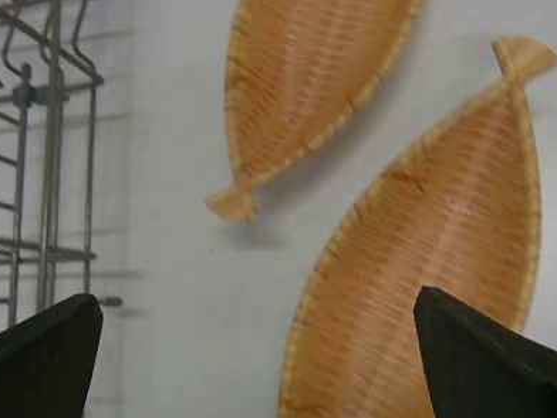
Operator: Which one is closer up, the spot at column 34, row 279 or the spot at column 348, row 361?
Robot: the spot at column 348, row 361
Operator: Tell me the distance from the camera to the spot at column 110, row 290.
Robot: about 14.4 in
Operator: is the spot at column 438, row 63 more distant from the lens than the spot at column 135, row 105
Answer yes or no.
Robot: no
